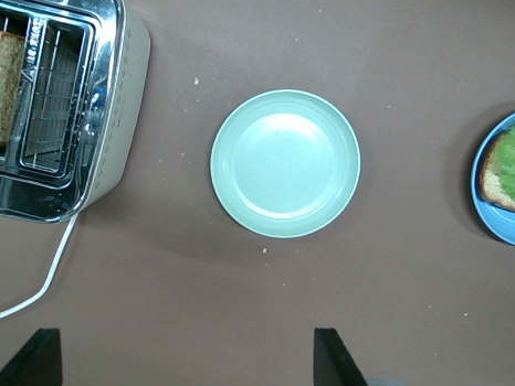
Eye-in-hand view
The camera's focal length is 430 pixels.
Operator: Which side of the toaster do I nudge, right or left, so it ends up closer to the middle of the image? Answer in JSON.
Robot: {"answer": "left"}
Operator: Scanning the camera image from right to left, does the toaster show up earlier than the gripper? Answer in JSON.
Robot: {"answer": "no"}
